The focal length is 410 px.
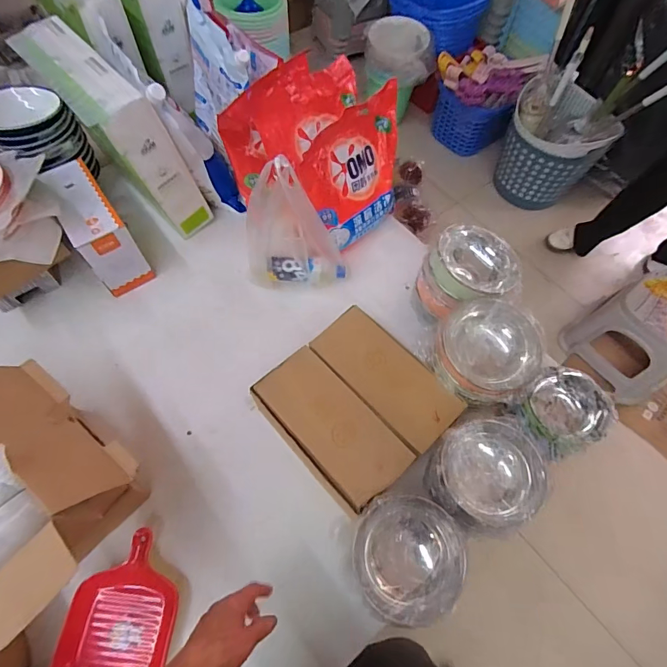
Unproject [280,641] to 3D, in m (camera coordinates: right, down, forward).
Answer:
(-0.084, 0.485, 0.650)

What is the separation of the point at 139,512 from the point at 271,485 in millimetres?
232

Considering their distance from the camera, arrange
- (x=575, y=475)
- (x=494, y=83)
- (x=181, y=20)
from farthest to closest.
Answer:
1. (x=494, y=83)
2. (x=575, y=475)
3. (x=181, y=20)

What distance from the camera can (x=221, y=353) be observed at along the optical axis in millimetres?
878

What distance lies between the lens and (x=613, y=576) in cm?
126.5

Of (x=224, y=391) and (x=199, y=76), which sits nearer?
(x=224, y=391)

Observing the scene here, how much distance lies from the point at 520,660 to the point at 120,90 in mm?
1511

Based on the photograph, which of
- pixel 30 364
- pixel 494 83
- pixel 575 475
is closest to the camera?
pixel 30 364

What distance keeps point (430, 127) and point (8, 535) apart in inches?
81.90

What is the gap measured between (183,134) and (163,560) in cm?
77.4

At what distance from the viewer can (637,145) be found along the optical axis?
1.570 m

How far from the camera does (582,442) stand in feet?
2.077

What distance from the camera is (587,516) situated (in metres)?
1.325

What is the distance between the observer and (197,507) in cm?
74.6

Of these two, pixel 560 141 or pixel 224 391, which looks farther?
pixel 560 141

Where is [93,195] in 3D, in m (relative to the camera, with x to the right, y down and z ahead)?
(-0.481, -0.276, 0.826)

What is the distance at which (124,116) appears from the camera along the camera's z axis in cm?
68.2

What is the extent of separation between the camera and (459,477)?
0.621 metres

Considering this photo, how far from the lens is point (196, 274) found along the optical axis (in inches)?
38.12

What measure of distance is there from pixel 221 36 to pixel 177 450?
813mm

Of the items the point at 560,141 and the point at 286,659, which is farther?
the point at 560,141

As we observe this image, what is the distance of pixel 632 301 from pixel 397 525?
43.84 inches

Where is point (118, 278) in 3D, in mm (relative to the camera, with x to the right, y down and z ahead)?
(-458, -117, 881)
